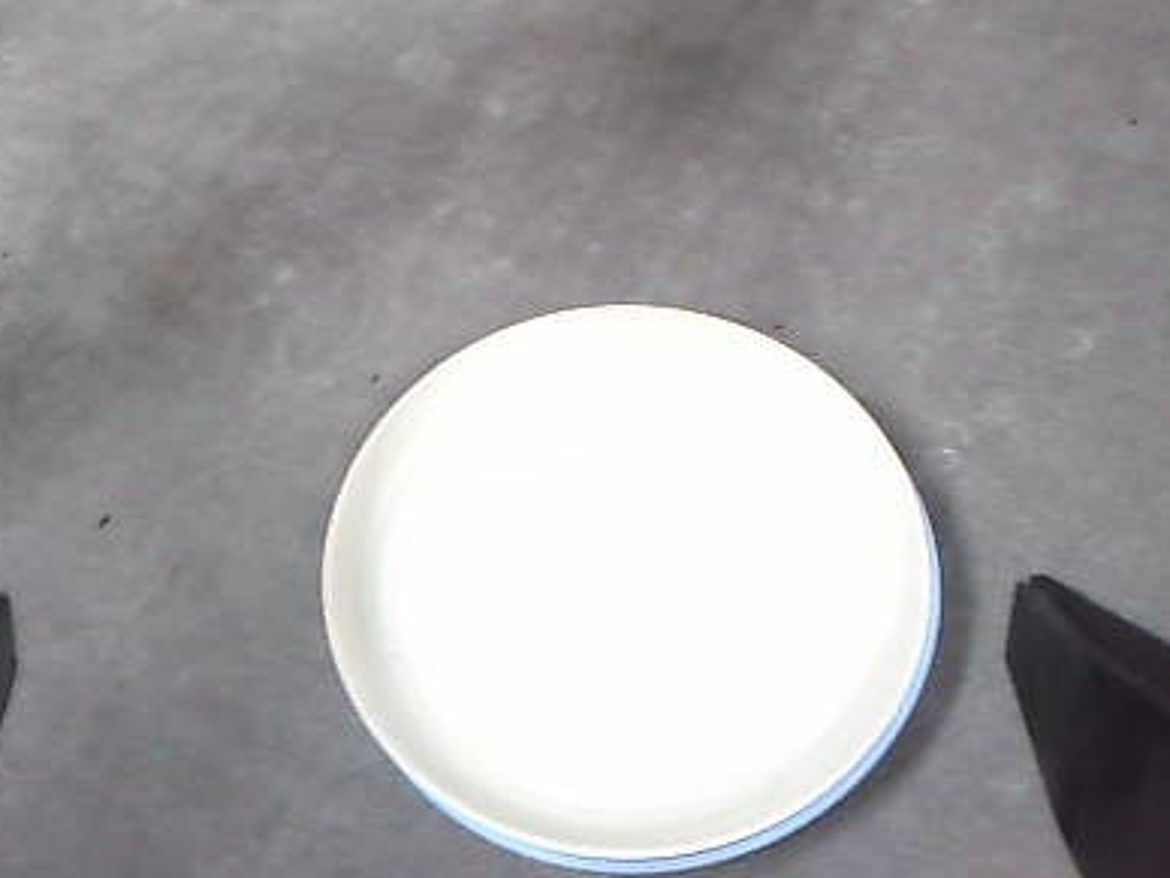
- Does the white plate at <634, 577> fit in 14 inches of space side to side? (Y/N)
- Y
- how far the blue plate at <863, 770> from the white plate at <634, 577>
- ~4.1 inches
